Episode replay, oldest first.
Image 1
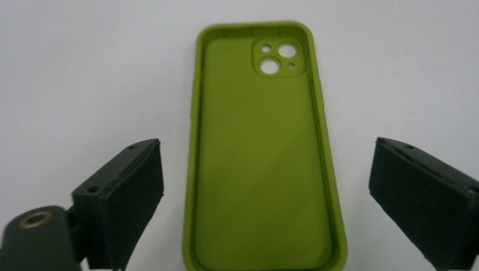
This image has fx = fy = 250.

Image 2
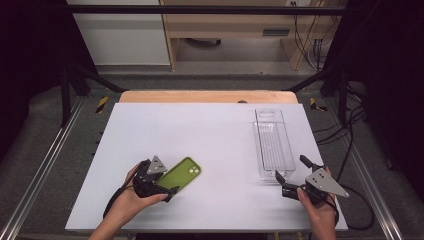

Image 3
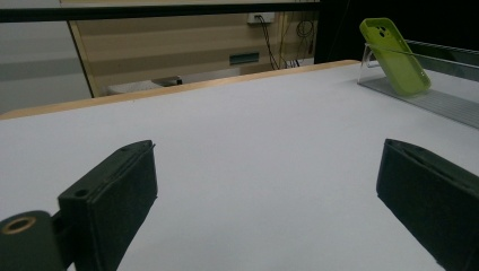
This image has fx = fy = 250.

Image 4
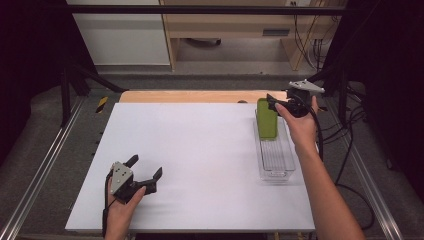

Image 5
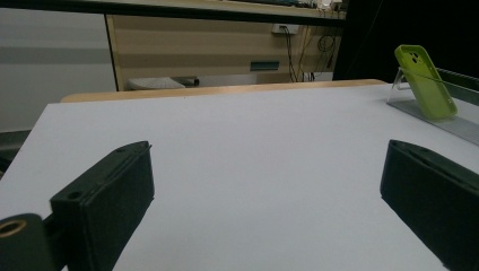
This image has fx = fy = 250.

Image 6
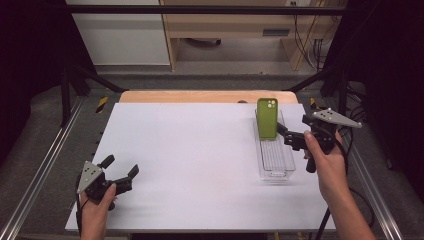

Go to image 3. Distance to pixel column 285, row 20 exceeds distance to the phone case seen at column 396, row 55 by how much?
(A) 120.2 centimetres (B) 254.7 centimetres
(A)

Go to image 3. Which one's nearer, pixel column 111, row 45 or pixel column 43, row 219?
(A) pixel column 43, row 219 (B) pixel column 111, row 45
(A)

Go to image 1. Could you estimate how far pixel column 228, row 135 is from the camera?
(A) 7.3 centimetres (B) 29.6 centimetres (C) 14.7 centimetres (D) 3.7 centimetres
(C)

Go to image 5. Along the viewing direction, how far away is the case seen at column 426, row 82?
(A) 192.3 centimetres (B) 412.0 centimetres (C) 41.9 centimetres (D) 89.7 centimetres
(C)

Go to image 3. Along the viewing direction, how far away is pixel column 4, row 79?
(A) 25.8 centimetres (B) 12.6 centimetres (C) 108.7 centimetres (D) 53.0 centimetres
(C)

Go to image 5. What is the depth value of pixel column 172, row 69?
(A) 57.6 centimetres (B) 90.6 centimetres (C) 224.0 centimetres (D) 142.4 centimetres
(D)

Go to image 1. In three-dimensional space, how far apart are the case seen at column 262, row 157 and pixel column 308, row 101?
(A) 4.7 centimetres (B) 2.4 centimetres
(A)

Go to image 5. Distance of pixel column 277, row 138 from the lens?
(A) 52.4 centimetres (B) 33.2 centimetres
(B)

